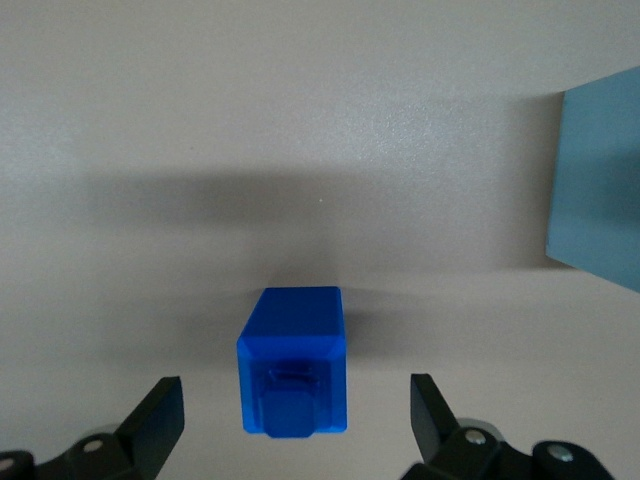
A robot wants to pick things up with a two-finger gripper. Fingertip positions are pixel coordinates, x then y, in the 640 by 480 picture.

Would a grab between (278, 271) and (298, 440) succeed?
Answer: Yes

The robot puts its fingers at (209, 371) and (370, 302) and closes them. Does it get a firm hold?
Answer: Yes

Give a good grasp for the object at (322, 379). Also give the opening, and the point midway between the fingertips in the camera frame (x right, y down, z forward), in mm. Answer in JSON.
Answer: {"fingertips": [[222, 365], [368, 365]], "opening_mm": 69, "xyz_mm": [-14, 59, 181]}

